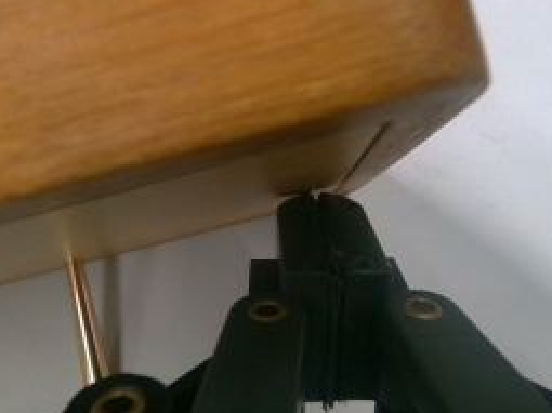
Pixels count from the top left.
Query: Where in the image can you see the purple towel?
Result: Not in frame
Query: Point to a thin brass rod, then give the depth in cm.
Result: <85, 318>, 14.9 cm
Query: Tell me the distance from the viewpoint to the spot at <477, 128>. Report lengths in cm.
Result: 16.0 cm
